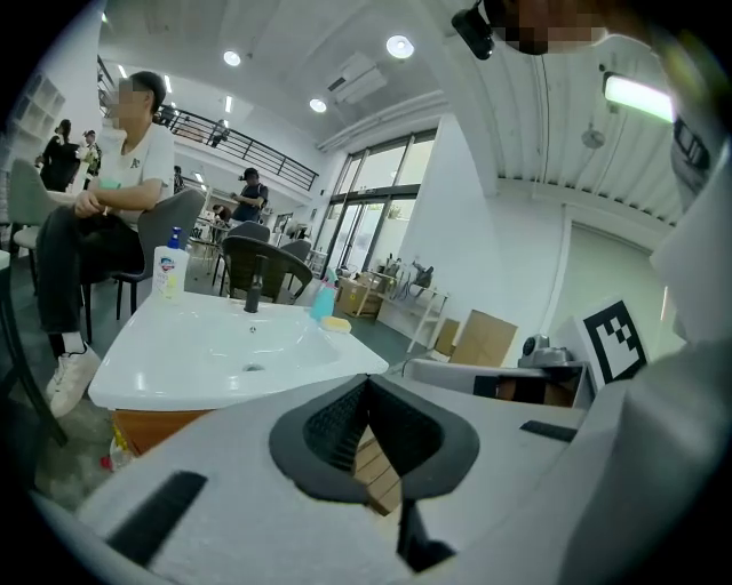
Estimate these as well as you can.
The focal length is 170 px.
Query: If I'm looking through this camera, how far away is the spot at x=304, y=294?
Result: Roughly 287 centimetres.
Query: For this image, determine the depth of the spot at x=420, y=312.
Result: Roughly 225 centimetres.
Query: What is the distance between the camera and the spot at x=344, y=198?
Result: Roughly 469 centimetres.
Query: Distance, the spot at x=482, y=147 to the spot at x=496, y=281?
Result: Roughly 160 centimetres.
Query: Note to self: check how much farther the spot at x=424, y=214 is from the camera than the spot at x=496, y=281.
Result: Roughly 81 centimetres.
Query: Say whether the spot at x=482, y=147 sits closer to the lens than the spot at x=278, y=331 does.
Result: No.
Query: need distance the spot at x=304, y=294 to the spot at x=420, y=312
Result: Roughly 190 centimetres.
